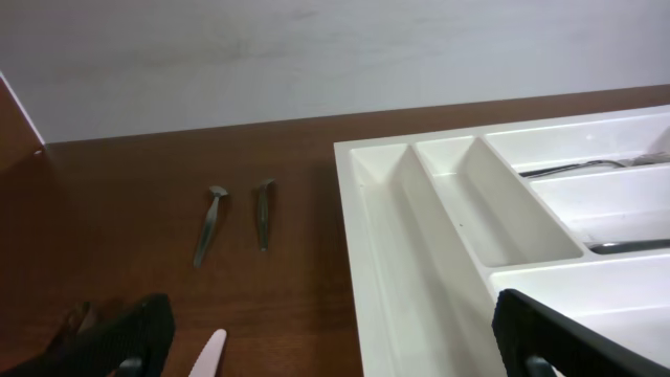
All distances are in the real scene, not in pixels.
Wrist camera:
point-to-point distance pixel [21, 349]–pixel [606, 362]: 39 cm
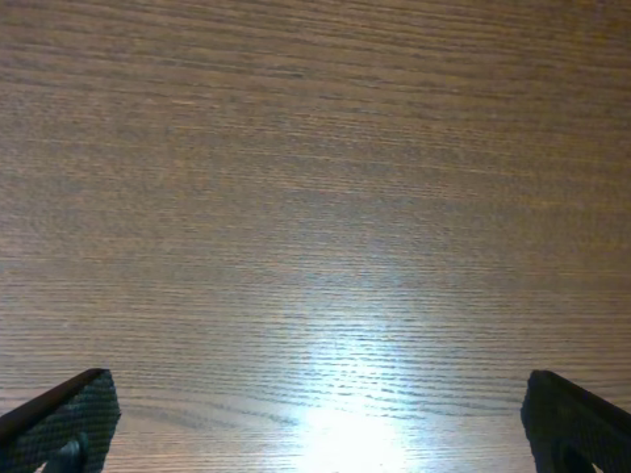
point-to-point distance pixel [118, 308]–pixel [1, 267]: 5 cm
